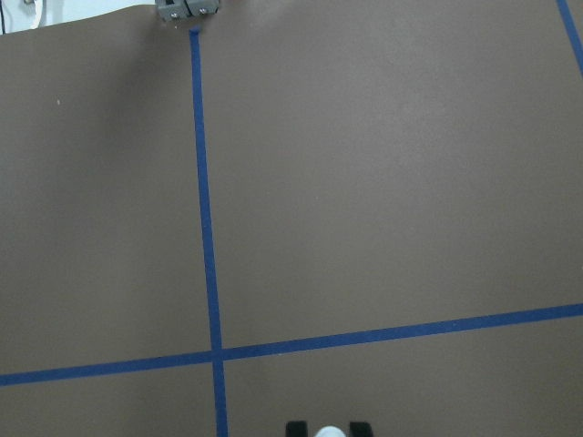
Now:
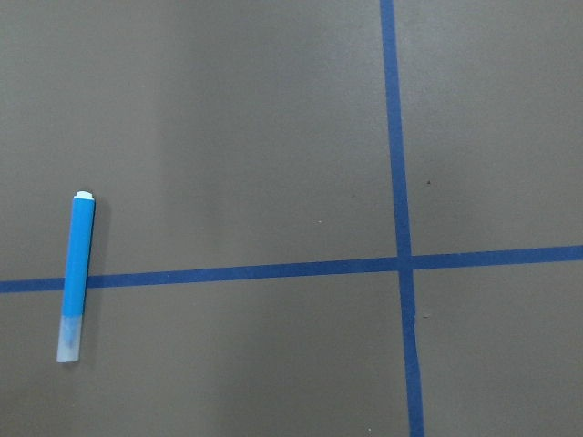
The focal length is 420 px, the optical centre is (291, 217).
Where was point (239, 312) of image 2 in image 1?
[526, 352]
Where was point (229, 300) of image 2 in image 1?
[514, 342]
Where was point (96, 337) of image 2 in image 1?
[391, 387]
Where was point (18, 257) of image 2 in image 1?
[300, 317]
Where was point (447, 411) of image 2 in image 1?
out of view
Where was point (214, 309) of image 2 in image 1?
[502, 351]
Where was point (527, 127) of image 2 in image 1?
out of view
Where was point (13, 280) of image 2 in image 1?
[297, 340]
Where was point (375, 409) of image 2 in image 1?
out of view
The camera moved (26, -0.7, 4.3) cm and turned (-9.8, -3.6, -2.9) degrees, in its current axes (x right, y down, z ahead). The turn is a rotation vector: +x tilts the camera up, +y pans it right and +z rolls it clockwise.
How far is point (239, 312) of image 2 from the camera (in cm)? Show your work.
Match in image 1: (526, 352)
Lens distortion: small
With the camera's turn undone = (526, 352) rotated by (9.8, 3.6, 2.9) degrees = (546, 292)
Parallax in x = 546 − 239 = 307 px
Pixels from centre = 546 − 291 = 255 px
Depth = (focal length × move right − pixels from centre × move ahead) / parallax = (420 × 26 − 255 × 4.3) / 307 = (10920 − 1096.5) / 307 = 9823.5 / 307 = 32.0 cm
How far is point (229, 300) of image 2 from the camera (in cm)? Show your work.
Match in image 1: (514, 342)
Lens distortion: small
With the camera's turn undone = (514, 342) rotated by (9.8, 3.6, 2.9) degrees = (535, 281)
Parallax in x = 535 − 229 = 306 px
Pixels from centre = 535 − 291 = 244 px
Depth = (focal length × move right − pixels from centre × move ahead) / parallax = (420 × 26 − 244 × 4.3) / 306 = (10920 − 1049.2) / 306 = 9870.8 / 306 = 32.3 cm
